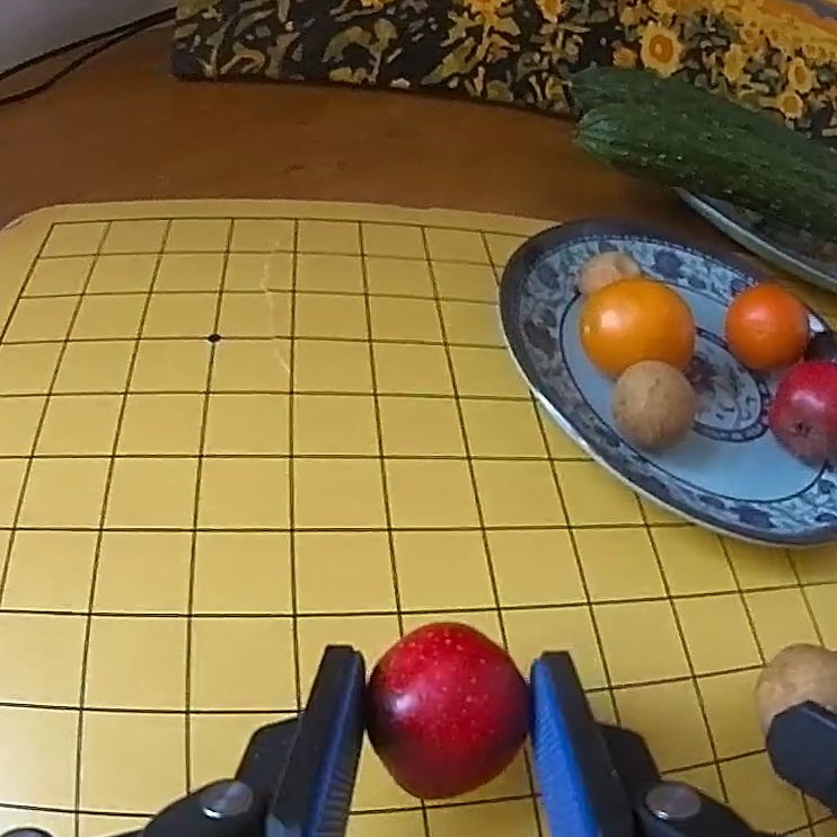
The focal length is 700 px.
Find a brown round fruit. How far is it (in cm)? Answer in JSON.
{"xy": [653, 399], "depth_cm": 18.0}
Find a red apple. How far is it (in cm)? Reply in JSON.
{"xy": [447, 699], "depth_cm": 10.9}
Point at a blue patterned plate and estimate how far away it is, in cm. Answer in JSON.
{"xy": [729, 476], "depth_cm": 19.9}
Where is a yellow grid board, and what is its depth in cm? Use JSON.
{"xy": [209, 440], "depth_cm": 17.5}
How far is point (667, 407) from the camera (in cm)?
18.1
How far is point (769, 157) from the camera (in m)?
0.258
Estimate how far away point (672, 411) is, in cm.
18.1
